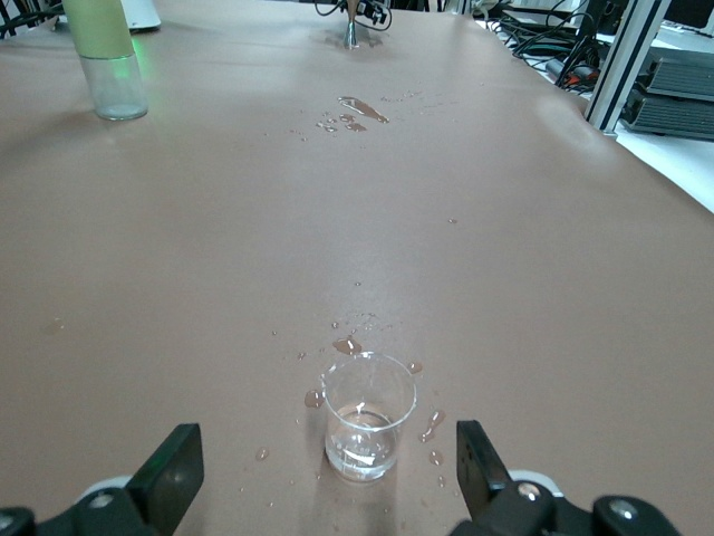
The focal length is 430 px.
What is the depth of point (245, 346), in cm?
32.3
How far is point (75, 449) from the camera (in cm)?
25.3
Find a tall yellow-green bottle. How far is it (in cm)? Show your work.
Pixel: (104, 57)
Edge pixels: (81, 64), (133, 50)
Size in pixels = √((133 − 81)² + (64 − 50)²) = 54 px
Actual size ≈ 6.9 cm
Distance = focal length × actual size / size in pixels = 430 × 6.9 / 54 = 54.9 cm
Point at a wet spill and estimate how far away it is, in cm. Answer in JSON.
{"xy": [363, 108], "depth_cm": 74.0}
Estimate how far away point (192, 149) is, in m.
0.572
